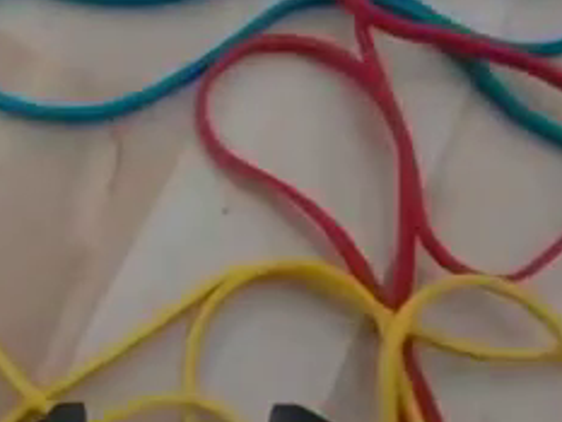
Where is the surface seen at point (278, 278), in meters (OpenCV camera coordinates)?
(-0.001, 0.012, 0.145)

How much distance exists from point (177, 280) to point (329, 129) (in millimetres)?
42

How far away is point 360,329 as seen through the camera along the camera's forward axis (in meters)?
0.146

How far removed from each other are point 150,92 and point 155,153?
11 mm

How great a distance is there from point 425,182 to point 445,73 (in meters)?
0.023

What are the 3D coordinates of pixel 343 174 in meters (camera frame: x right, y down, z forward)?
(0.011, -0.006, 0.154)

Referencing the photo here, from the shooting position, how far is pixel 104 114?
5.69 inches

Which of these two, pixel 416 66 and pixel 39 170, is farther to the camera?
pixel 416 66

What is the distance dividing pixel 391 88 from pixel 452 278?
39mm

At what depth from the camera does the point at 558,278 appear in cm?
16.0

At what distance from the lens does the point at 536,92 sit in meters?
0.169

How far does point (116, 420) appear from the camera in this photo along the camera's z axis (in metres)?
0.130

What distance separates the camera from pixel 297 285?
146 millimetres

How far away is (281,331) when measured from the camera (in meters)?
0.142

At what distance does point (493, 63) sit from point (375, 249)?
0.044 metres

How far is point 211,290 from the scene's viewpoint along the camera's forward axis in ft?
0.463

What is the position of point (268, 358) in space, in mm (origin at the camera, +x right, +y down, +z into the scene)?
(-2, 26, 141)

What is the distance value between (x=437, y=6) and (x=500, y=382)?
2.92 inches

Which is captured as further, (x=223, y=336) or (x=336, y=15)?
(x=336, y=15)

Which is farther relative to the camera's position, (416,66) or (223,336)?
(416,66)

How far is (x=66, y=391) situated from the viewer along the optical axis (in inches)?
5.11
